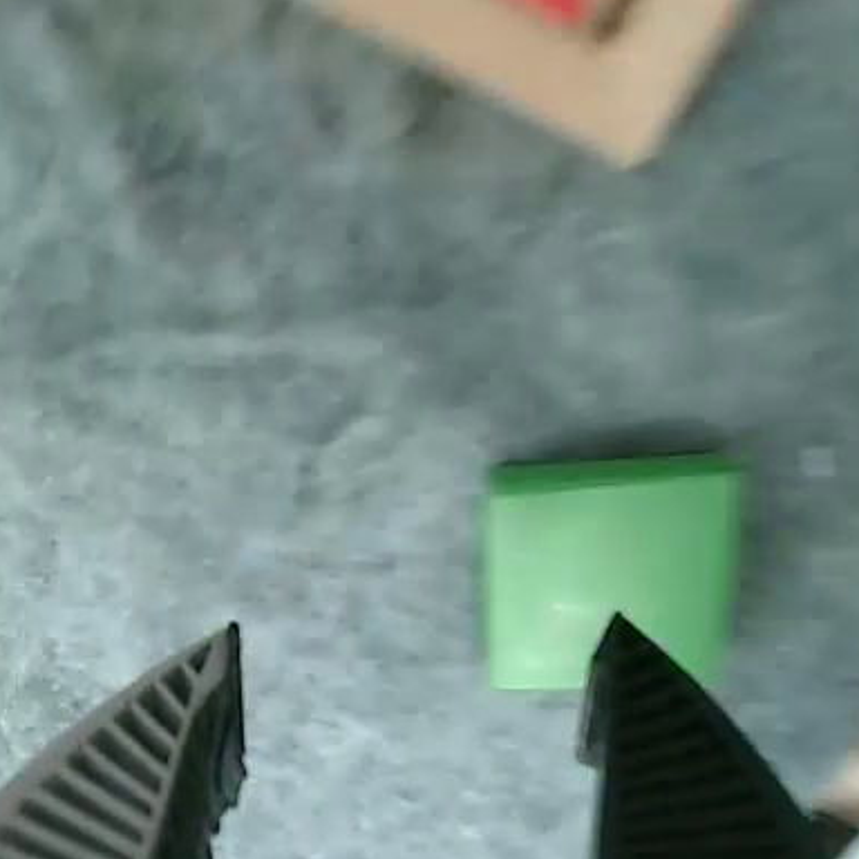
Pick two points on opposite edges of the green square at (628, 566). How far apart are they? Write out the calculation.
True size: about 3.8 cm
Endpoints: (484, 572), (739, 563)
Apparent size = sqrt((739 - 484)^2 + (572 - 563)^2) = 255 px
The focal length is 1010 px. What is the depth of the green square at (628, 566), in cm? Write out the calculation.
Depth = focal length * true size / apparent size = 1010 * 3.8 / 255 = 15.1 cm
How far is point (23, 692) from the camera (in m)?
0.174
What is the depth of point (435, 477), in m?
0.154
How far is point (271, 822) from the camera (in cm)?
18.4
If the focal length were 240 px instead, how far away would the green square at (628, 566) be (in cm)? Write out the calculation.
Depth = focal length * true size / apparent size = 240 * 3.8 / 255 = 3.6 cm
